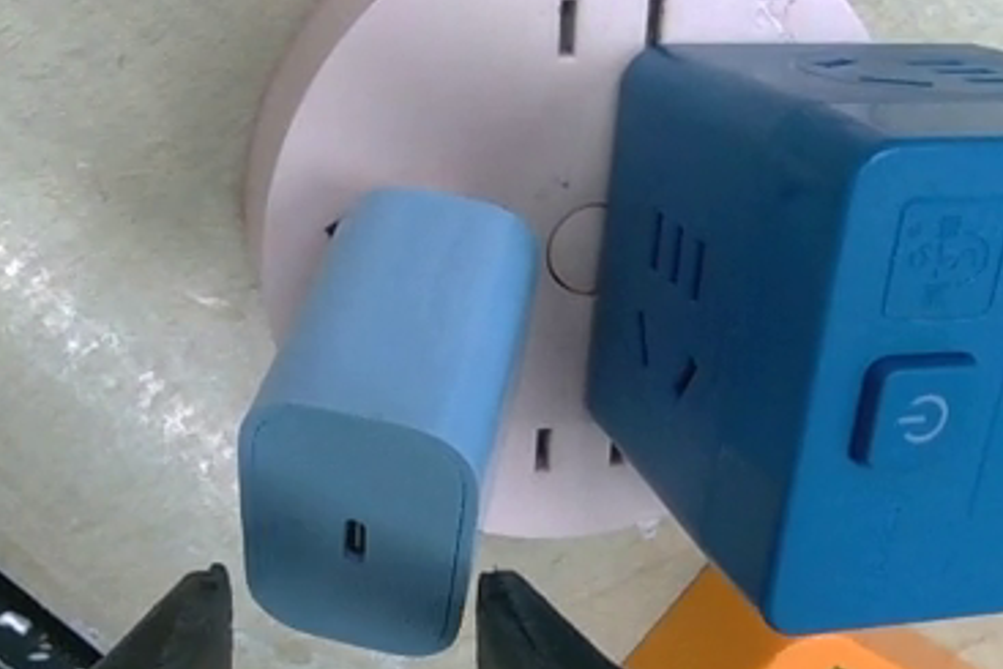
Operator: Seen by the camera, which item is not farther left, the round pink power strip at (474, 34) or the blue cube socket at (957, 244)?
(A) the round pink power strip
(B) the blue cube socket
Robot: B
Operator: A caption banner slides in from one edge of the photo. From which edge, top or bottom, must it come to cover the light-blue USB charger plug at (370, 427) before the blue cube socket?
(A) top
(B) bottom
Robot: B
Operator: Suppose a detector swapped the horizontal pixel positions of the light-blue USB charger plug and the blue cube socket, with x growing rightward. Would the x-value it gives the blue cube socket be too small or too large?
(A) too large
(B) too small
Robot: B
